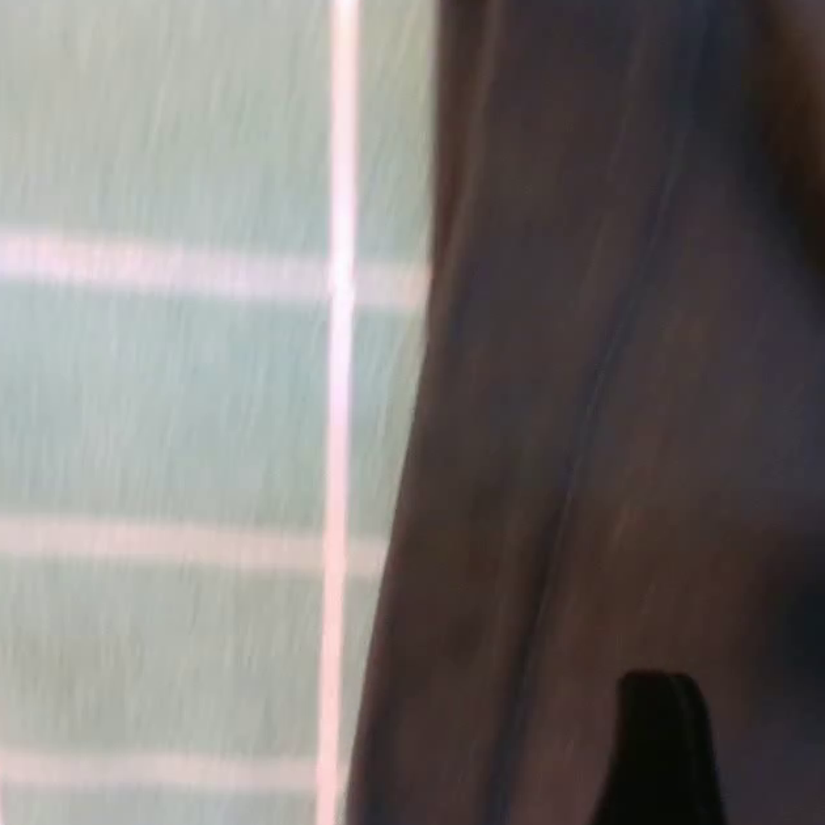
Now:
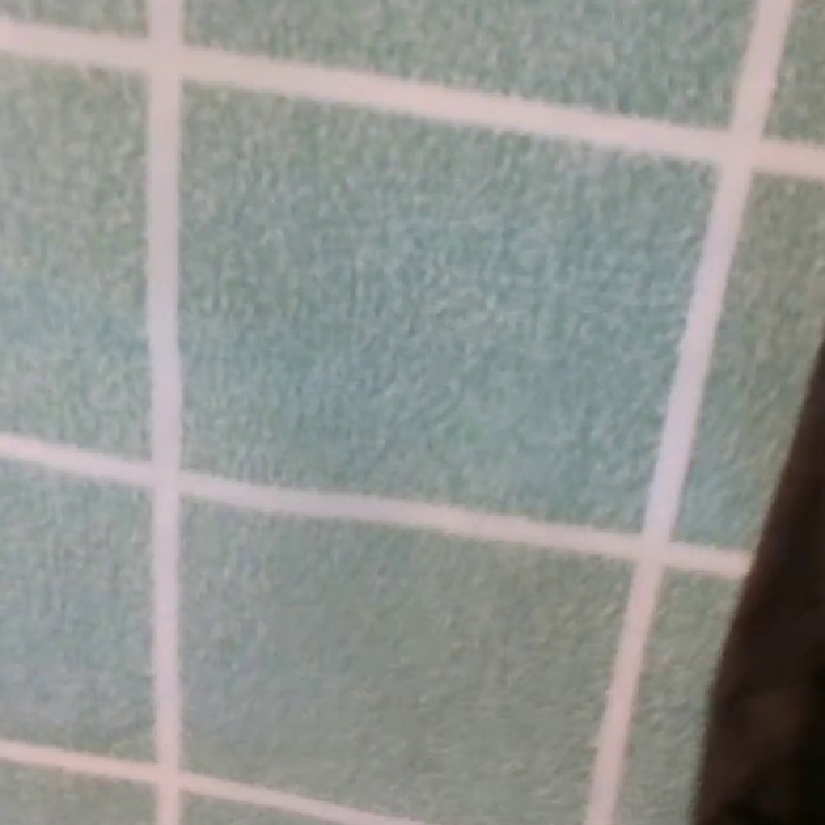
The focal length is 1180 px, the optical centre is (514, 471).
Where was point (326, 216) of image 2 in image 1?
[73, 626]
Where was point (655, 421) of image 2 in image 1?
[309, 723]
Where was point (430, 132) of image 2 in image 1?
[132, 577]
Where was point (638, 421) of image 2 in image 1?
[298, 724]
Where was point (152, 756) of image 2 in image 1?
out of view
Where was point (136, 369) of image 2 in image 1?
out of view
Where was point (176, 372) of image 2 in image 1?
out of view
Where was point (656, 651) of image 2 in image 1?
out of view
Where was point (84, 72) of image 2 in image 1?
out of view
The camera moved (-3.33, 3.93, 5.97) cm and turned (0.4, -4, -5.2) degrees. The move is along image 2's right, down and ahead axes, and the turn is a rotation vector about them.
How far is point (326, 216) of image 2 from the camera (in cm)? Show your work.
In image 1: (73, 626)
Lens distortion: small
Without the rotation = (73, 626) rotated by (-0.4, 4, 5.2) degrees = (152, 595)
Shift in y = 595 - 216 = 379 px
Pixels from centre = 595 - 471 = 124 px
Depth = (focal length * move down - pixels from centre * move ahead) / shift = (1180 * 3.93 - 124 * 5.97) / 379 = (4637.4 - 740.28) / 379 = 3897.12 / 379 = 10.3 cm
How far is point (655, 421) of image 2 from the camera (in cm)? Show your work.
In image 1: (309, 723)
Lens distortion: small
Without the rotation = (309, 723) rotated by (-0.4, 4, 5.2) degrees = (371, 713)
Shift in y = 713 - 421 = 292 px
Pixels from centre = 713 - 471 = 242 px
Depth = (focal length * move down - pixels from centre * move ahead) / shift = (1180 * 3.93 - 242 * 5.97) / 292 = (4637.4 - 1444.74) / 292 = 3192.66 / 292 = 10.9 cm
